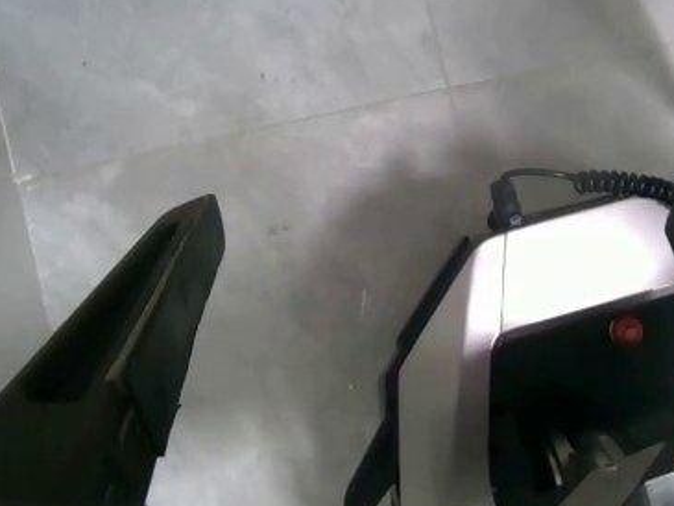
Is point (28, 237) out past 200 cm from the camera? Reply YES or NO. NO
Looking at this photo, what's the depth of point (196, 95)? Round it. 80 cm
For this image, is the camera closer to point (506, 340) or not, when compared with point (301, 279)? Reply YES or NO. YES
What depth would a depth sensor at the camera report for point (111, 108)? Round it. 80 cm
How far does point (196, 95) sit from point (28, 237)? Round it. 28 cm
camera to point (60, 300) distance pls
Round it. 80 cm
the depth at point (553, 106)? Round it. 79 cm
